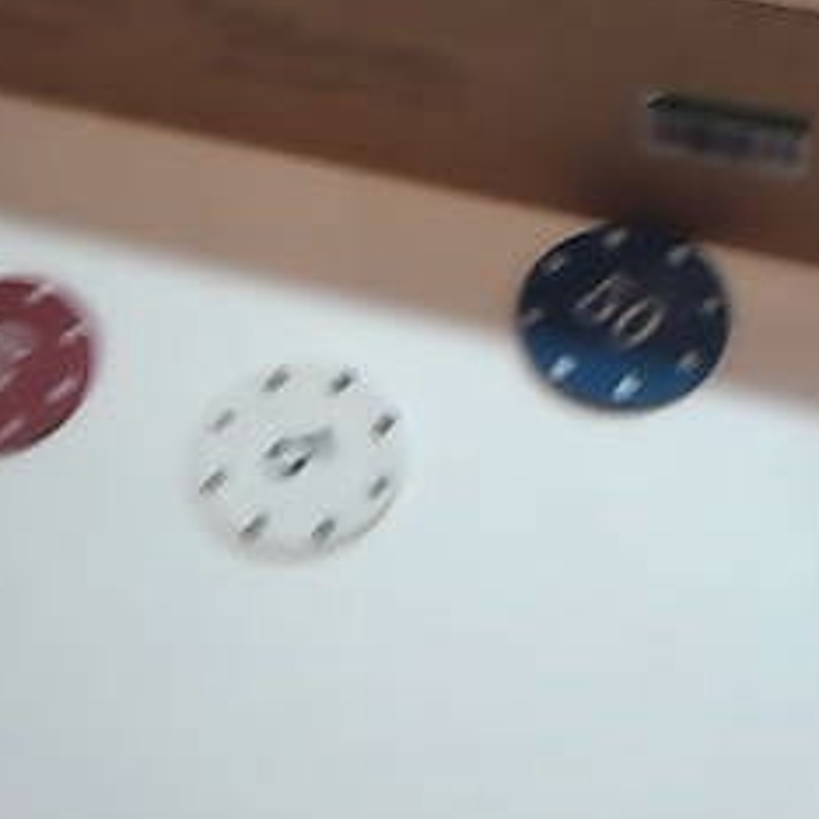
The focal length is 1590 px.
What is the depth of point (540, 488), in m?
0.28
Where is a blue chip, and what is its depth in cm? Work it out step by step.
Location: (621, 309)
Edges: (519, 316), (729, 316)
Apparent span = 729 - 519 = 210 px
Actual span: about 3.8 cm
Depth = focal length * actual span / apparent span = 1590 * 3.8 / 210 = 28.8 cm
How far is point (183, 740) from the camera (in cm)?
26.4
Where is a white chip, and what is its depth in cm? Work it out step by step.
Location: (302, 453)
Edges: (229, 529), (368, 390)
Apparent span = sqrt((368 - 229)^2 + (529 - 390)^2) = 197 px
Actual span: about 3.5 cm
Depth = focal length * actual span / apparent span = 1590 * 3.5 / 197 = 28.2 cm
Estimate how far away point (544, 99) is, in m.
0.27
